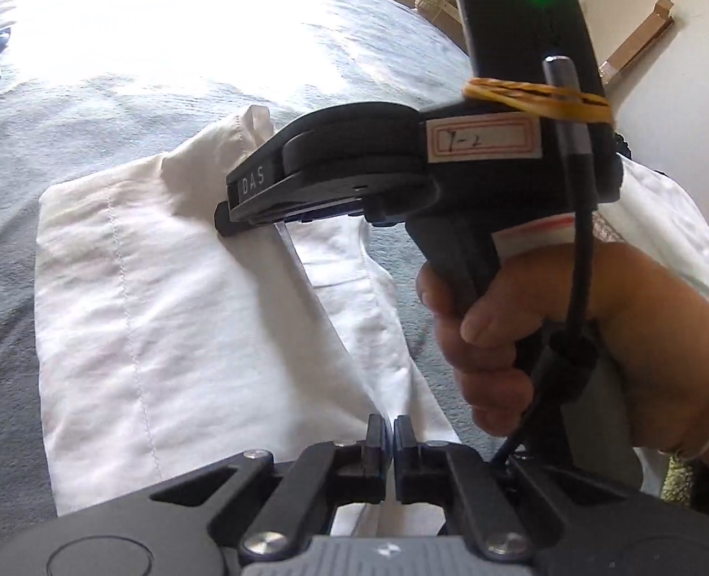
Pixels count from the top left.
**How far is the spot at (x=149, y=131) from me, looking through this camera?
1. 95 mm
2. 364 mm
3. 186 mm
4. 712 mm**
2

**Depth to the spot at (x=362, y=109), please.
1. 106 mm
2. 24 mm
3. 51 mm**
1

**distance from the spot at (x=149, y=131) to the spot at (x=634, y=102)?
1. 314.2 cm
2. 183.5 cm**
2

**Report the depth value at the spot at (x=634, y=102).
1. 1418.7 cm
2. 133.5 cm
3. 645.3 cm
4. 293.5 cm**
2

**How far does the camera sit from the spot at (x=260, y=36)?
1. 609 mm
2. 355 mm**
1

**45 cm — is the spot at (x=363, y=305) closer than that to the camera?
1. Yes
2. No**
1

